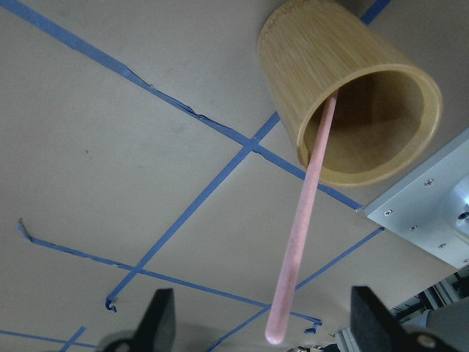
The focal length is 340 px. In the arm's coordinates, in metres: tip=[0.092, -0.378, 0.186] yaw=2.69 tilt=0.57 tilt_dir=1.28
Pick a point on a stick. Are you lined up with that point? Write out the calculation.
Stick: pixel (275, 329)
Where the gripper would land: (261, 298)
Gap right in the image ≈ 0.004 m
Gap up in the image ≈ 0.000 m
Image right, in the arm's axes = (cos(yaw), sin(yaw)) = (cos(2.69), sin(2.69)) = (-0.900, 0.436)
Image up, in the arm's axes = (-sin(yaw), cos(yaw)) = (-0.436, -0.900)
Move = gap right × image right + gap up × image up = 0.004 × (-0.900, 0.436) + 0.000 × (-0.436, -0.900) = (-0.004, 0.002) m
New position = tip + move = (0.092, -0.378) + (-0.004, 0.002) = (0.088, -0.376) m
Distance to move = √((-0.004)² + 0.002²) = 0.004 m
Lined up (within 0.02 m)? 0.004 < 0.02, so yes
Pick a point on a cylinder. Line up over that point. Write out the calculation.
Cylinder: pixel (316, 50)
Where the gripper would land: (261, 298)
Gap right in the image ≈ 0.047 m
Gap up in the image ≈ 0.079 m
Image right, in the arm's axes = (cos(yaw), sin(yaw)) = (cos(2.69), sin(2.69)) = (-0.900, 0.436)
Image up, in the arm's axes = (-sin(yaw), cos(yaw)) = (-0.436, -0.900)
Move = gap right × image right + gap up × image up = 0.047 × (-0.900, 0.436) + 0.079 × (-0.436, -0.900) = (-0.077, -0.051) m
New position = tip + move = (0.092, -0.378) + (-0.077, -0.051) = (0.015, -0.429) m
Distance to move = √((-0.077)² + (-0.051)²) = 0.092 m
Lined up before moving (within 0.02 m)? 0.092 ≥ 0.02, so no
